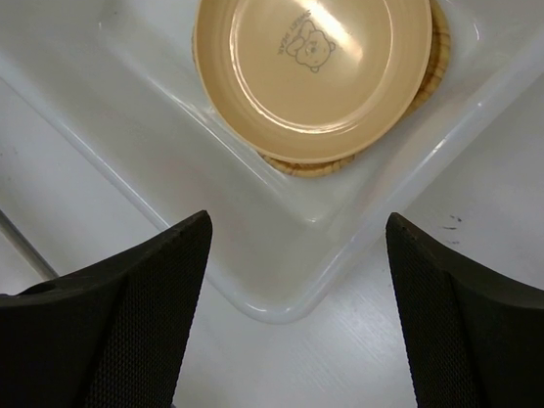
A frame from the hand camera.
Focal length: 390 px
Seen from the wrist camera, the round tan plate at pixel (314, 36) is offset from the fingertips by 0.2 inches right.
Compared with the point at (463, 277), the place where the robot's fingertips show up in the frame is higher.
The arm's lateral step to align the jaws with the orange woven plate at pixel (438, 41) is 4.0 inches right.
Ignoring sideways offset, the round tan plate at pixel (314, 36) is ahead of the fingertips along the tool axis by 8.5 inches.
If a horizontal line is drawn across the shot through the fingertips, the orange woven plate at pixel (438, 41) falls above it.
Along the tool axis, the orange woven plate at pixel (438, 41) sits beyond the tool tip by 7.3 inches.
